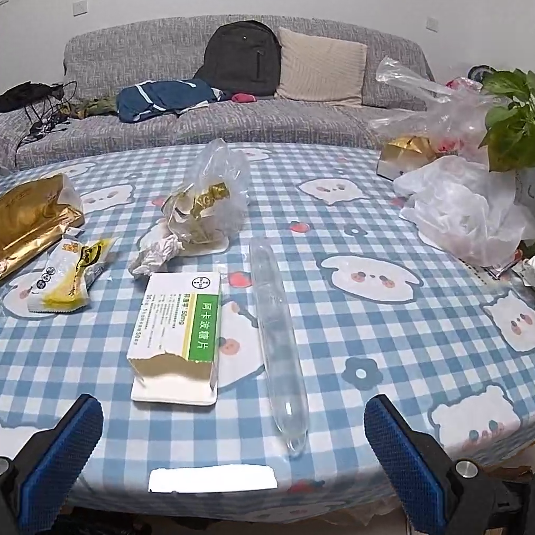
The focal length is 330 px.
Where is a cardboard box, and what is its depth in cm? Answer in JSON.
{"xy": [174, 354], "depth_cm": 21.6}
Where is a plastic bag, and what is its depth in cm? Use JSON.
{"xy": [464, 206], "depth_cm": 34.0}
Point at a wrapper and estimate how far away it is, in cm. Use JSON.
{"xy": [33, 216], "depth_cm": 34.4}
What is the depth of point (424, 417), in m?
0.201
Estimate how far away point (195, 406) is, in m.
0.214
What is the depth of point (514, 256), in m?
0.304
